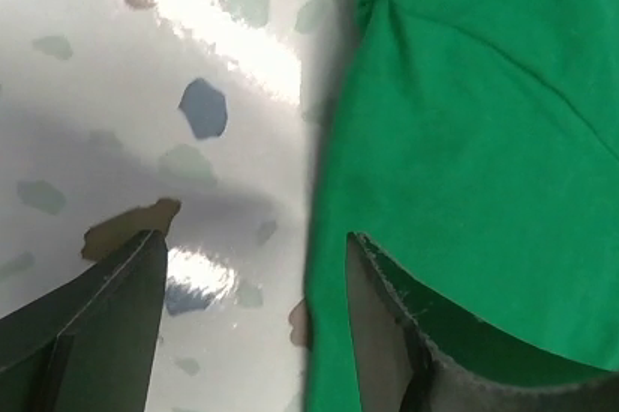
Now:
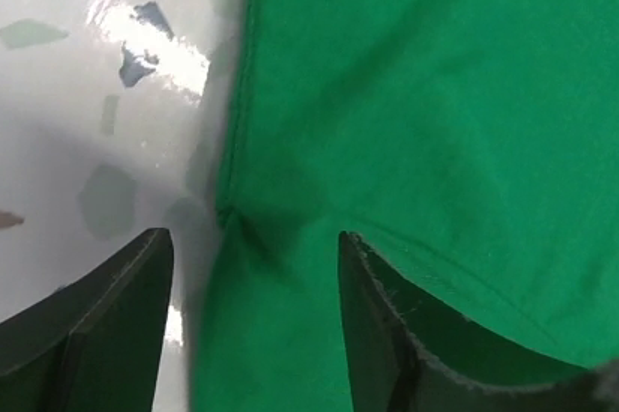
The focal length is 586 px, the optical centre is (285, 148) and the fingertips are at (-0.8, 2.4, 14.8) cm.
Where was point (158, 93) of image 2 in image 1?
out of view
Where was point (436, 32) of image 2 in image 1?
out of view
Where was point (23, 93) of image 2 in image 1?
out of view
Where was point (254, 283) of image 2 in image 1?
[382, 84]
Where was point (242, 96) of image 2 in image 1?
out of view
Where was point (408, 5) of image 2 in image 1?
out of view
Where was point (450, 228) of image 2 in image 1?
[560, 57]
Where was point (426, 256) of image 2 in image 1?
[535, 86]
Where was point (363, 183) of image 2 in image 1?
out of view
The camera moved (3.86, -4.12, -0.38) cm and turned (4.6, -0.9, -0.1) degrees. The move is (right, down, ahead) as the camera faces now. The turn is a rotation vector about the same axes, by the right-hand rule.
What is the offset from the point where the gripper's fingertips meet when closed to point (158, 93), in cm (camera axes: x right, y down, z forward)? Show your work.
Match in image 1: out of view, so can't triangulate
Estimated depth ≈ 15.2 cm
Right of the camera = (x - centre x) × depth / focal length = (158 - 285) × 15.2 / 586 = -3.3 cm
Down from the camera = (y - centre y) × depth / focal length = (93 - 148) × 15.2 / 586 = -1.4 cm
From the fingertips = (right, down, depth) - fingertips = (-3.3, -1.4, 15.2) - (-0.8, 2.4, 14.8) = (-2.5, -3.8, 0.4) cm
Is that point where the fingertips would close? no
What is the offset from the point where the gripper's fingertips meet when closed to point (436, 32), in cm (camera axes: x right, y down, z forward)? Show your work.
Match in image 1: out of view, so can't triangulate
Estimated depth ≈ 18.4 cm
Right of the camera = (x - centre x) × depth / focal length = (436 - 285) × 18.4 / 586 = 4.7 cm
Down from the camera = (y - centre y) × depth / focal length = (32 - 148) × 18.4 / 586 = -3.6 cm
From the fingertips = (right, down, depth) - fingertips = (4.7, -3.6, 18.4) - (-0.8, 2.4, 14.8) = (5.5, -6.0, 3.6) cm
Is that point where the fingertips would close? no
